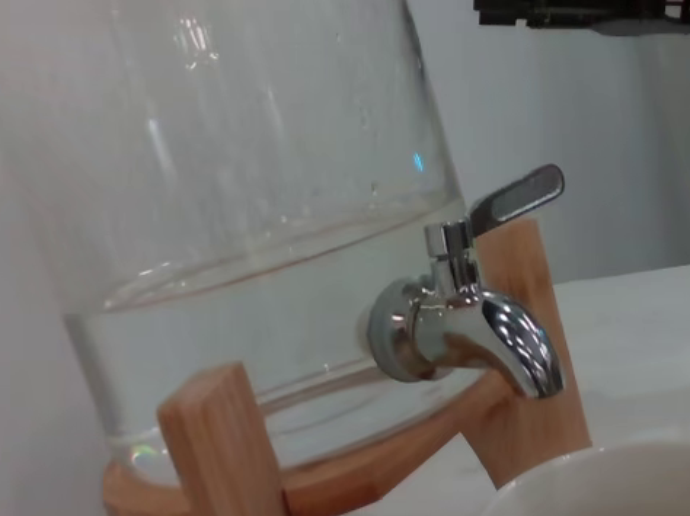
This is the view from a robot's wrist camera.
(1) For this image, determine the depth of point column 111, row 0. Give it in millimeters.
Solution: 274mm
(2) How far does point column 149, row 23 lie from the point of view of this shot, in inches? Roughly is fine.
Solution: 11in
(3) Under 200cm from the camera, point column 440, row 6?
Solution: Yes
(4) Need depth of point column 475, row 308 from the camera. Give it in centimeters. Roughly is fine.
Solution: 25cm
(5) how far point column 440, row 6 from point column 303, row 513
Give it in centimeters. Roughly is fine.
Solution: 65cm
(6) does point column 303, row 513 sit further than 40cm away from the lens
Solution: No
